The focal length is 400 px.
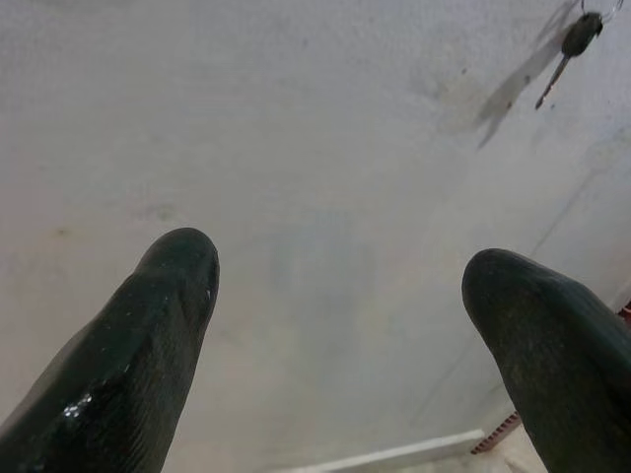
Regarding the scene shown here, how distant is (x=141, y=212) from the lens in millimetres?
327

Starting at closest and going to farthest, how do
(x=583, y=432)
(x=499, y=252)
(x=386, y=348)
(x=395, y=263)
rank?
(x=583, y=432)
(x=499, y=252)
(x=395, y=263)
(x=386, y=348)

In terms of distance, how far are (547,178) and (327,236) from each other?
28.0 centimetres

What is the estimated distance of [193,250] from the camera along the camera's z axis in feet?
0.30

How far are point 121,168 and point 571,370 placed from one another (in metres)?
0.31

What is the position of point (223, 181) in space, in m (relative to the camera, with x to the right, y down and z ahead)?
(-0.080, -0.045, 0.335)

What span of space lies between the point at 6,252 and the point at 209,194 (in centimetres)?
16.1

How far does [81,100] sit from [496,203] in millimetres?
422

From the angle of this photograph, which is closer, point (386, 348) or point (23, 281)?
point (23, 281)

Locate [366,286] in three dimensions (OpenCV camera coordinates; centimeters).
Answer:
(5.6, 6.1, 47.9)

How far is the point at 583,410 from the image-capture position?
0.06 metres

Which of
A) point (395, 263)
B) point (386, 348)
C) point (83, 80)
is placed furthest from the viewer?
point (386, 348)

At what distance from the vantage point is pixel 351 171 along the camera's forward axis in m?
0.37

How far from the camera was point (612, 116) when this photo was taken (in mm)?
446

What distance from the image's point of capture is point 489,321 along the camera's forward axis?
90mm

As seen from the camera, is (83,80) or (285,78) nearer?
(83,80)

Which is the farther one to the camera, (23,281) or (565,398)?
(23,281)

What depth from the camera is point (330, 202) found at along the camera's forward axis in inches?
15.17

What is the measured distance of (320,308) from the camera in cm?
47.6

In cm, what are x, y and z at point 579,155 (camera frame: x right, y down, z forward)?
(30.6, -9.4, 46.9)

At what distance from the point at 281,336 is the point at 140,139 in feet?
0.93

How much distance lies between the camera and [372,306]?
508mm

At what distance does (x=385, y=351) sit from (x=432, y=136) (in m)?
0.34
